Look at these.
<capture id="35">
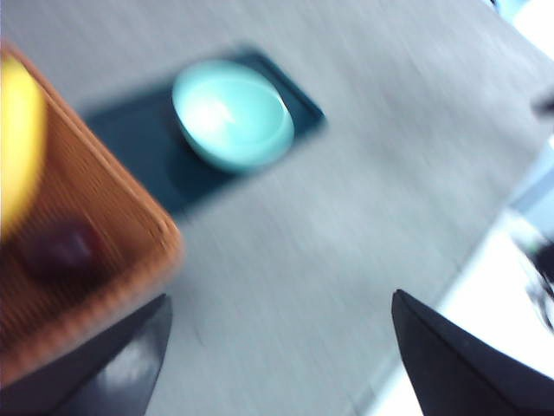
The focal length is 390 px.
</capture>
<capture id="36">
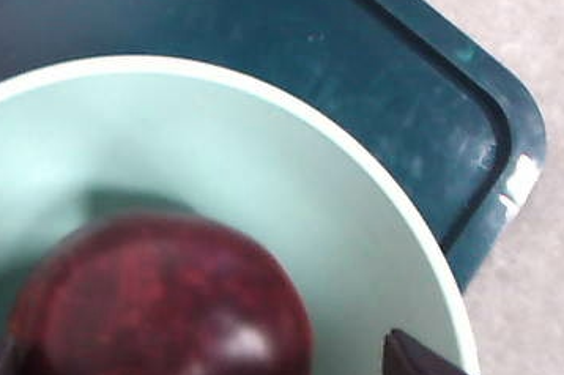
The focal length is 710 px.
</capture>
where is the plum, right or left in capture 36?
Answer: left
